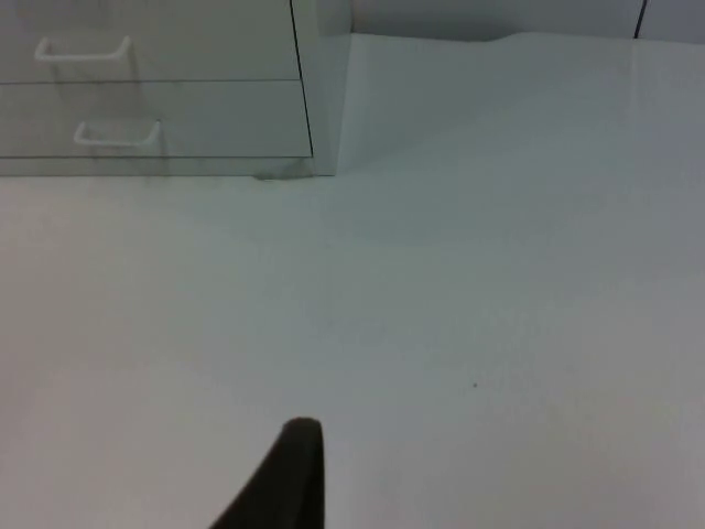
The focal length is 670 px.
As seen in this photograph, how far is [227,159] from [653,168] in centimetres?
37.3

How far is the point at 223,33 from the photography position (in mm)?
495

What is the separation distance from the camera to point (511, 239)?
0.543 metres

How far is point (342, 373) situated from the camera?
18.31 inches

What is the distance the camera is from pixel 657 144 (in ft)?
2.013

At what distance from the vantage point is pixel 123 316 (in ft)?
1.658

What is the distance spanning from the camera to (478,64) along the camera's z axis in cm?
71.2

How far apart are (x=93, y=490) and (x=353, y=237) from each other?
0.267 m

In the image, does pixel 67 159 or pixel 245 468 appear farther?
pixel 67 159

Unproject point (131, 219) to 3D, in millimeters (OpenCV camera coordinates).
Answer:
(-187, -54, 575)

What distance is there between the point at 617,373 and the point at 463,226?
17.0 centimetres

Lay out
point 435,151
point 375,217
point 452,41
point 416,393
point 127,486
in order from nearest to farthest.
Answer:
point 127,486, point 416,393, point 375,217, point 435,151, point 452,41

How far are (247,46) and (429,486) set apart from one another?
1.109 feet

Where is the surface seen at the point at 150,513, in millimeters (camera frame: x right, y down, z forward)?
(-120, 137, 405)

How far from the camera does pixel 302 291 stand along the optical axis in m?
0.515

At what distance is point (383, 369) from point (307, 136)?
0.219 metres

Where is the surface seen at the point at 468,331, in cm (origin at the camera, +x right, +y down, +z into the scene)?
(8.5, 3.4, 48.4)

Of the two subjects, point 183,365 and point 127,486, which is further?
point 183,365

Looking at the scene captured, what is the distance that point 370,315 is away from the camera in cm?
49.7

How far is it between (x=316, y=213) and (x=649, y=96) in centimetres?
35.5

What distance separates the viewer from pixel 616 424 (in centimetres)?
43.2

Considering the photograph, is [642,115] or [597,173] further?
[642,115]

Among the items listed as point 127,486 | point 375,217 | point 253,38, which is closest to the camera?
point 127,486
